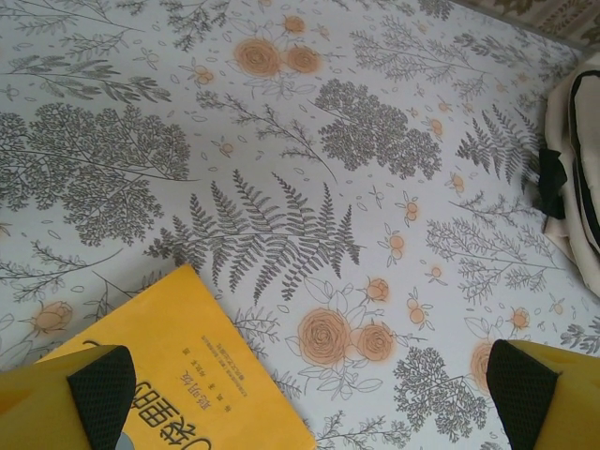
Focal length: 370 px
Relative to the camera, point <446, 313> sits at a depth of 30 cm.
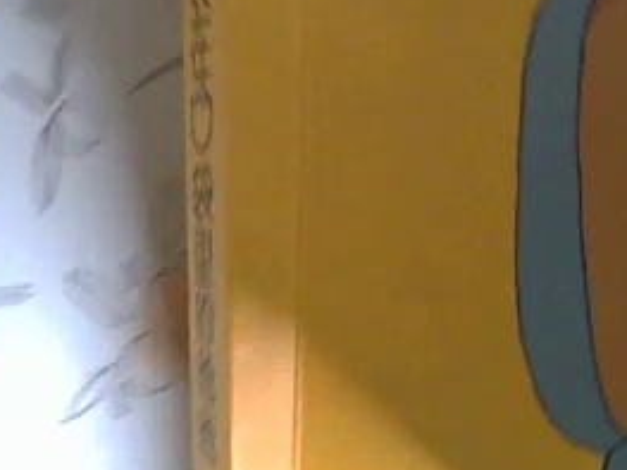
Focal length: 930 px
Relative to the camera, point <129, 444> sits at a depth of 14 cm.
